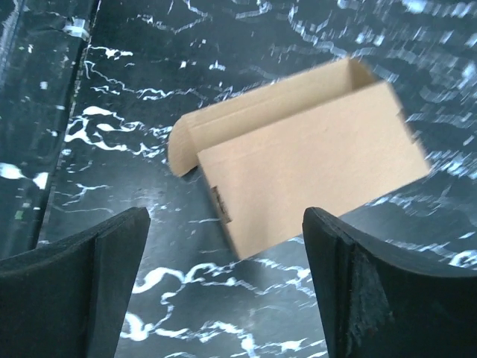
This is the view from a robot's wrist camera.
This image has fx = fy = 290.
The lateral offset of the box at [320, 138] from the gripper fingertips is 7.8 cm to the right.
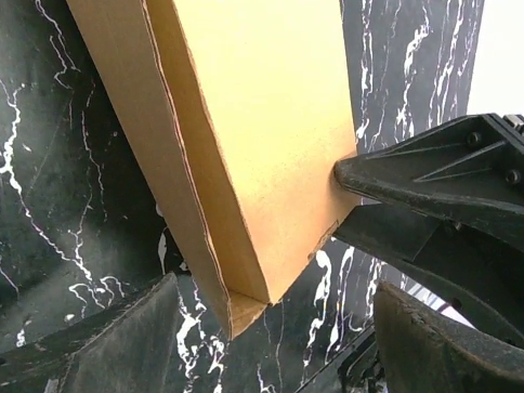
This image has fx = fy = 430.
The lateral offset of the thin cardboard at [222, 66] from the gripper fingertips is 1.5 cm to the left.
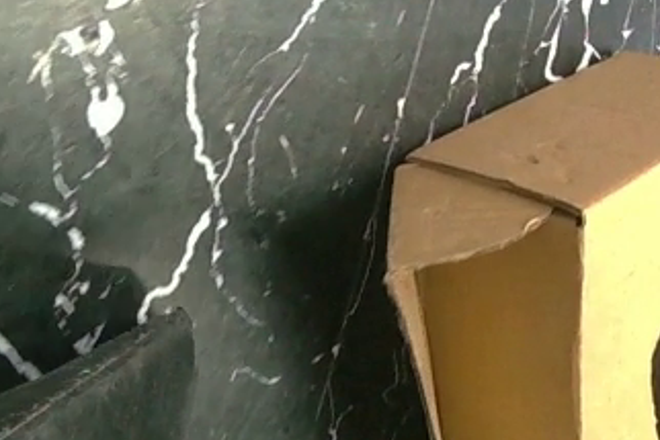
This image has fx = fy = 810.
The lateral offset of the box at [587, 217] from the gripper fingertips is 3.2 cm to the right.
